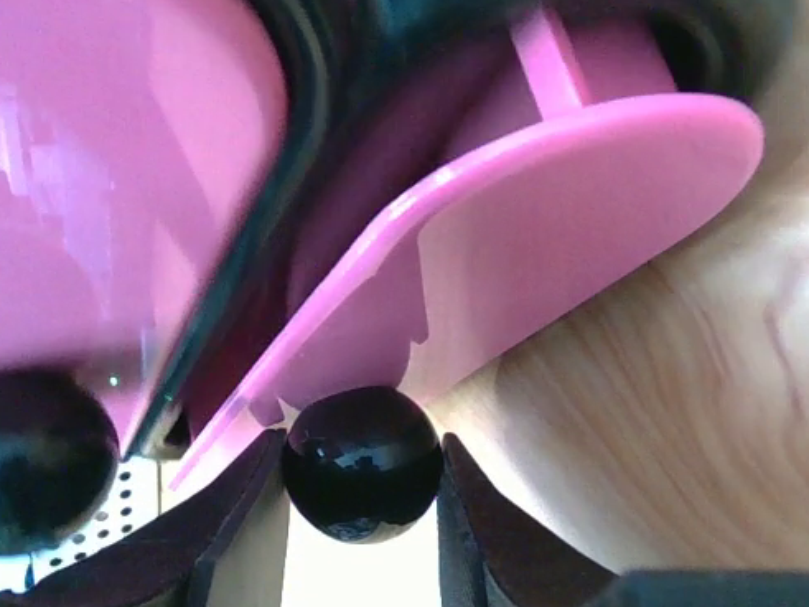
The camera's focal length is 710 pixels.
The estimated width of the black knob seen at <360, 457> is 1.1 in.
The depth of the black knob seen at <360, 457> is 4.8 in.
